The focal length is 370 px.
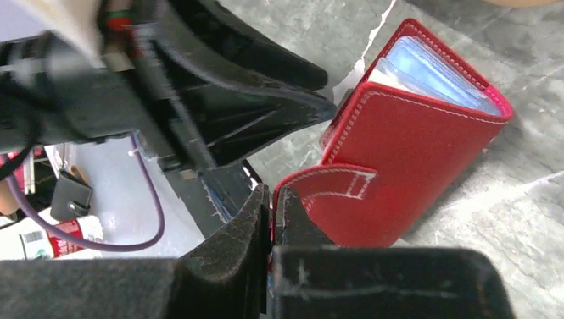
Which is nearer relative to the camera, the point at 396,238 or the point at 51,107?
the point at 51,107

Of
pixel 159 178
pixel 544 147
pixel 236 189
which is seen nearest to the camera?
pixel 544 147

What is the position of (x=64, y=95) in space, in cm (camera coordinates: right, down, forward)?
(-10.0, -3.0, 17.1)

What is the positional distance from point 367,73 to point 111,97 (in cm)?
14.3

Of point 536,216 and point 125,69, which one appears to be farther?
point 536,216

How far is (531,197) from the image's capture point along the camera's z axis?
17.1cm

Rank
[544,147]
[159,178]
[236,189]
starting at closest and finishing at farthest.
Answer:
[544,147], [236,189], [159,178]

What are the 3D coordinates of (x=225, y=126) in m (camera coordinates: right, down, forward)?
(-0.031, -0.018, 0.200)

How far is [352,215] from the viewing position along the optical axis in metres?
0.191

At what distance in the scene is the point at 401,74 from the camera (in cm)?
19.2

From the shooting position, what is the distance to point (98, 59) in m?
0.142

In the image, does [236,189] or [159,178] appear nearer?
[236,189]

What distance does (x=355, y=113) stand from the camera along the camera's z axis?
0.502ft

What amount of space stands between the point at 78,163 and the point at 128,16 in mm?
741

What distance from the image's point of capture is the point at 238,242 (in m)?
0.087

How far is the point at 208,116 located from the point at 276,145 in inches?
4.59

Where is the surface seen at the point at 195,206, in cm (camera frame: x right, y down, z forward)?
(-9.6, 5.3, 41.4)

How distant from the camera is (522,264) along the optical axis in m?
0.179

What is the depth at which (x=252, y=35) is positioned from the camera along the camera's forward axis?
20.2cm

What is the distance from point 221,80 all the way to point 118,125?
59mm

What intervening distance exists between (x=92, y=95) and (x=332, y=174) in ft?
0.381

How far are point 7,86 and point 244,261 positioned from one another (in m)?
0.162

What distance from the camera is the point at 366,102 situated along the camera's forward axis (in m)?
0.150
